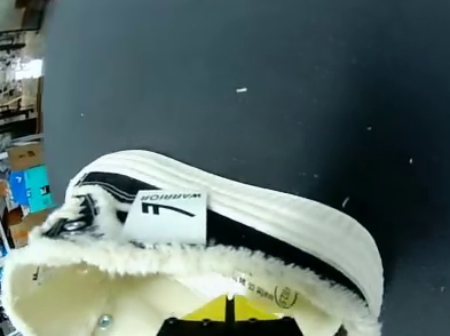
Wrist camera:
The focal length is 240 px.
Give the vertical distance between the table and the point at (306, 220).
1.6 centimetres
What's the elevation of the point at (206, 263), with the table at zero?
6.0 centimetres
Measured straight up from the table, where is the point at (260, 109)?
0.0 centimetres
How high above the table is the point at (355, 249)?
1.6 centimetres
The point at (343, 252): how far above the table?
2.1 centimetres
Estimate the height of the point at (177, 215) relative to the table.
4.8 centimetres
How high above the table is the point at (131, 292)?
5.4 centimetres
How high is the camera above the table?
10.9 centimetres
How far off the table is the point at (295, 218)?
1.7 centimetres
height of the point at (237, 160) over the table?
0.0 centimetres
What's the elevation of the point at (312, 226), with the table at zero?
1.8 centimetres
